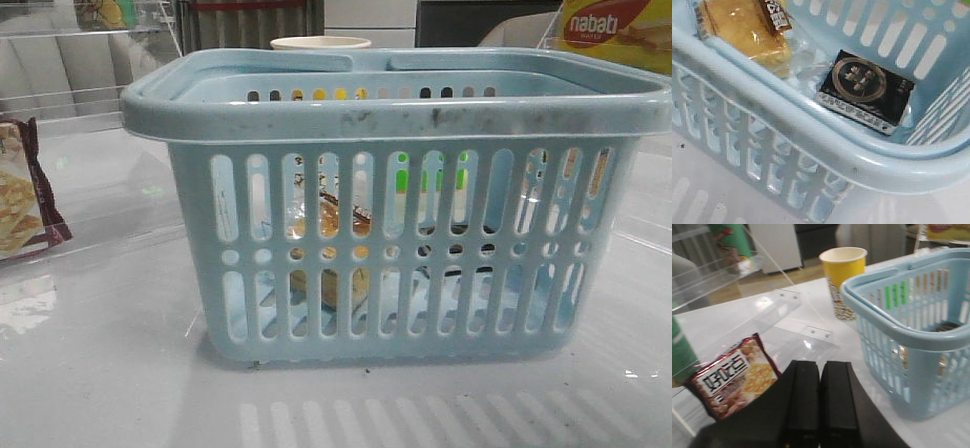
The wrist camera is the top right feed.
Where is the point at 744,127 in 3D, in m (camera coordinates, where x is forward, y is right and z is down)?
(0.302, -0.047, 0.009)

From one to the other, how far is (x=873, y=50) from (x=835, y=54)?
3.8 cm

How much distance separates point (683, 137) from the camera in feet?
1.333

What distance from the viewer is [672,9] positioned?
468 millimetres

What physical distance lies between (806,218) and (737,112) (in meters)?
0.117

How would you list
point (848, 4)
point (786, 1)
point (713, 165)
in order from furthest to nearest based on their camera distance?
point (786, 1) → point (848, 4) → point (713, 165)

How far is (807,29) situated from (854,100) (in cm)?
10.3

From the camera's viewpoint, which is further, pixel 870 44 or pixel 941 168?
pixel 870 44

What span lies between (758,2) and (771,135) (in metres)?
0.172

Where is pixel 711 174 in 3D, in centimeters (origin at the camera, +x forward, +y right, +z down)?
(39.8, -9.0, 5.1)

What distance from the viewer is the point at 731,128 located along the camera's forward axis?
1.049ft

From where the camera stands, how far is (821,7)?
465 mm

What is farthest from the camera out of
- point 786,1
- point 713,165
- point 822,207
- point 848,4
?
point 786,1

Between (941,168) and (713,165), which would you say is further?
(713,165)

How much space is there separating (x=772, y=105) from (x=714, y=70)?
33 mm

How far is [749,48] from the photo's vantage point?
40.7 centimetres

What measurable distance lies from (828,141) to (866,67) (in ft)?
0.766

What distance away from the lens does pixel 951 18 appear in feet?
1.311

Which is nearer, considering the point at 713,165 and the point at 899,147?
the point at 899,147

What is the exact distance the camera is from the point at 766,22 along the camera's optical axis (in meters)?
0.415

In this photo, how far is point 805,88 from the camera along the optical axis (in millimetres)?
453

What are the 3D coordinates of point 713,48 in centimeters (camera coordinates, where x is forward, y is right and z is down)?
(23.8, -5.2, -3.1)

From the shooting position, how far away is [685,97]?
0.326m
